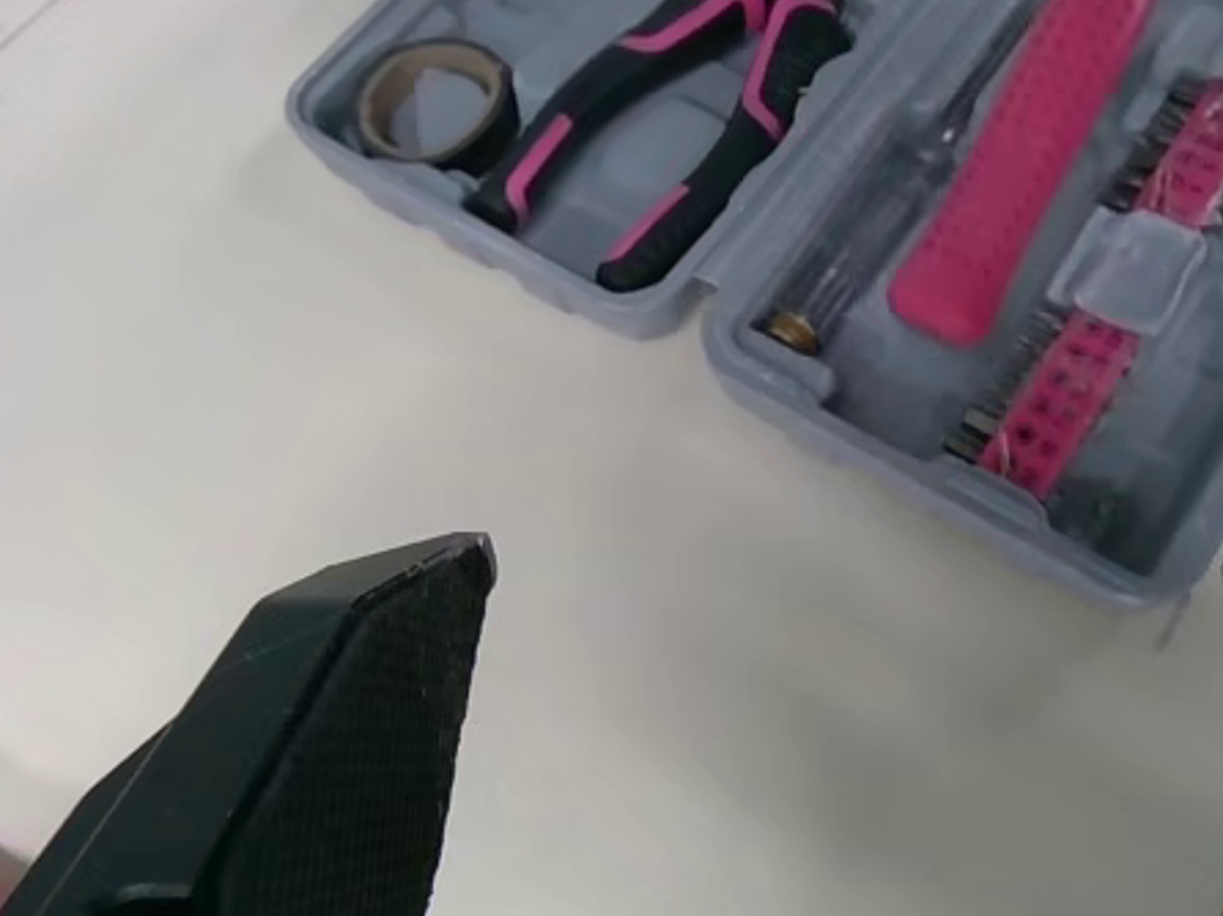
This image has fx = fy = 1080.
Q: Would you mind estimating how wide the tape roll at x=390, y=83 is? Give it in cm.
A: 4.4 centimeters
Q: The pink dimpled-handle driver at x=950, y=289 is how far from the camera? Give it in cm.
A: 24.4 centimeters
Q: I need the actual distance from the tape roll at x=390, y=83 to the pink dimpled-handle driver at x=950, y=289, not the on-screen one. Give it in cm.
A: 16.0 centimeters
